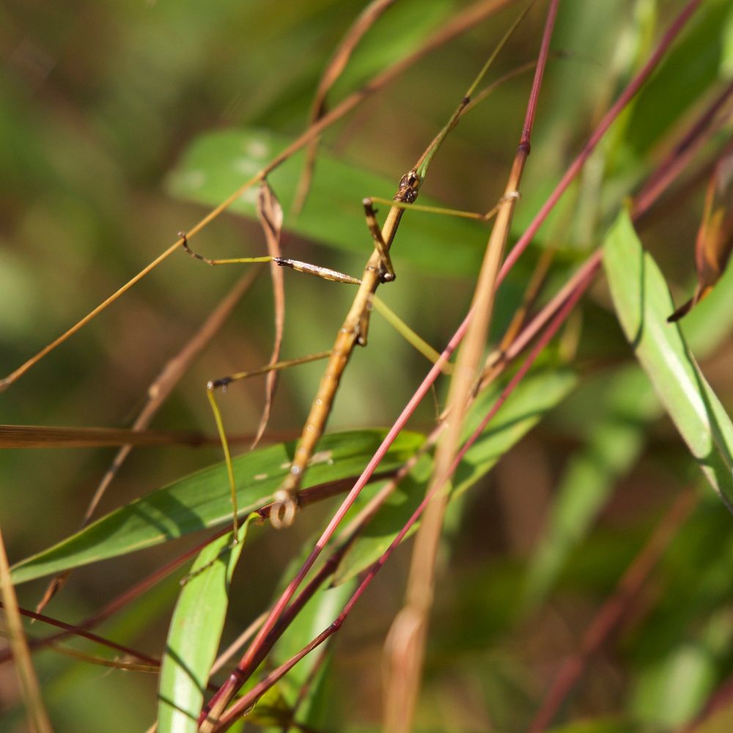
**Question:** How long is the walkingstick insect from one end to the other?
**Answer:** 119 mm.

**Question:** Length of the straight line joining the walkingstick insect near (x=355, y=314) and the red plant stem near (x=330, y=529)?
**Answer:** 51 mm.

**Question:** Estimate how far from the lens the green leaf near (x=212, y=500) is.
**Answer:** 200 mm.

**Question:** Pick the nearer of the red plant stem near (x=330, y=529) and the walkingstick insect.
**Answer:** The red plant stem.

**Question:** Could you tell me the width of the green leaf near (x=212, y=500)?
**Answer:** 11 mm.

